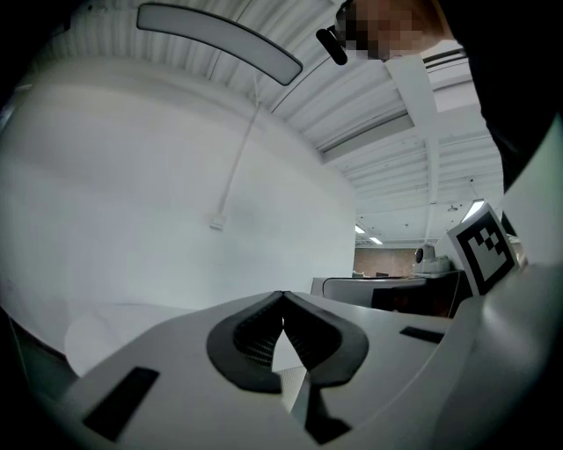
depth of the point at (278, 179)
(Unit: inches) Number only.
44.8
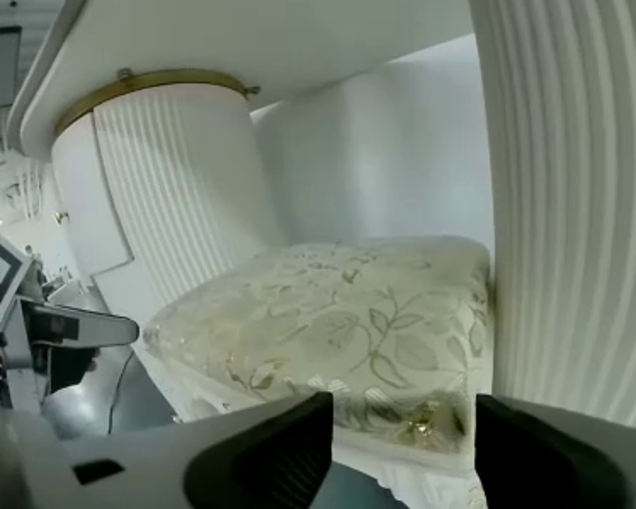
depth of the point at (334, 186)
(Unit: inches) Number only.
25.2
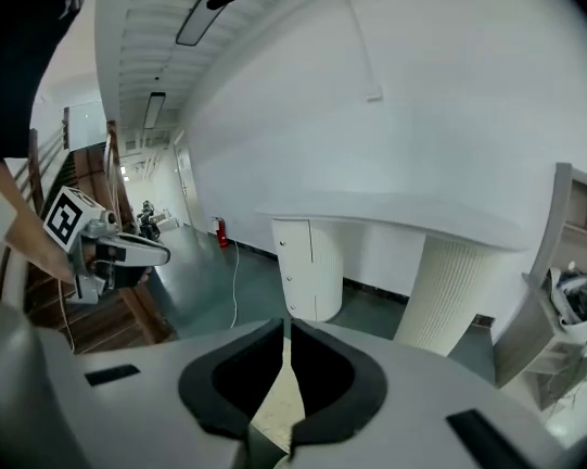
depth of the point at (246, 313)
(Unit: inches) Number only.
45.0
